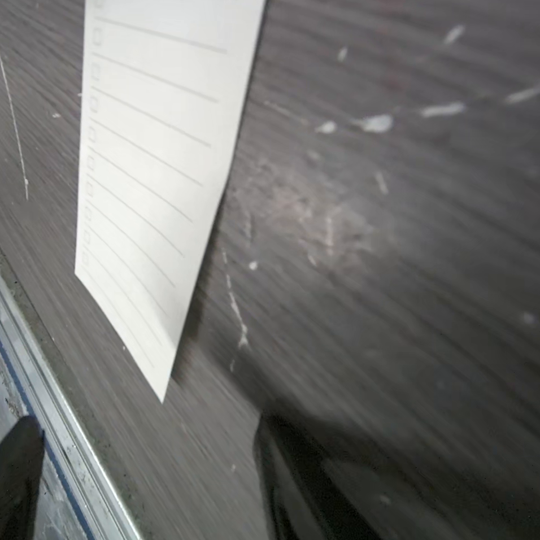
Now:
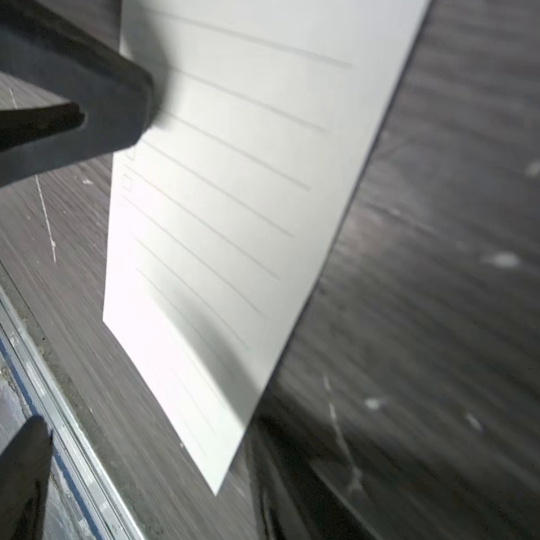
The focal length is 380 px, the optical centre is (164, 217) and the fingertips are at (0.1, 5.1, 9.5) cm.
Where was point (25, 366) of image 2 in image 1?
out of view
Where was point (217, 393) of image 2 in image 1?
[152, 294]
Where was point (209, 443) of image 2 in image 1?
[147, 342]
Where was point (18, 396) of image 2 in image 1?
out of view
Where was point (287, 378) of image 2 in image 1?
[208, 275]
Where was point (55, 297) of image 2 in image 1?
[25, 234]
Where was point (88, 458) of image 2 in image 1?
[58, 402]
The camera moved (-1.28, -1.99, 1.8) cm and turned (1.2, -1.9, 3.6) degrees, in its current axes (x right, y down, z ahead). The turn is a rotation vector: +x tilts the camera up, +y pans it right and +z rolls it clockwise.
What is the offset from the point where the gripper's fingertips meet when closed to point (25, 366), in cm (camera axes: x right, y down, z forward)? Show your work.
Match in image 1: out of view, so can't triangulate
Depth ~ 27.3 cm
Right of the camera ~ -10.0 cm
Down from the camera ~ 10.0 cm
Offset = (right, down, depth) - fingertips = (-10.0, 10.0, 27.3) - (0.1, 5.1, 9.5) = (-10.1, 4.9, 17.8) cm
If I closed now, would that point be between the fingertips? no
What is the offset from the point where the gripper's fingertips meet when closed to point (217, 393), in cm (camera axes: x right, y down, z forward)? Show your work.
Match in image 1: (152, 294)
Lens distortion: small
With the camera's turn undone = (152, 294) rotated by (-1.2, 1.9, -3.6) degrees = (170, 303)
Disparity in y = 303 - 393 = -90 px
Pixels from centre = 303 - 217 = 86 px
Depth = (focal length * move down - pixels from centre * move ahead) / disparity = (380 * (-1.99) - 86 * 1.8) / (-90) = (-756.2 - 154.8) / (-90) = -911 / (-90) = 10.1 cm
Right of the camera ~ 1.4 cm
Down from the camera ~ 4.4 cm
Offset = (right, down, depth) - fingertips = (1.4, 4.4, 10.1) - (0.1, 5.1, 9.5) = (1.3, -0.7, 0.6) cm
If I closed now, would that point be between the fingertips? maybe
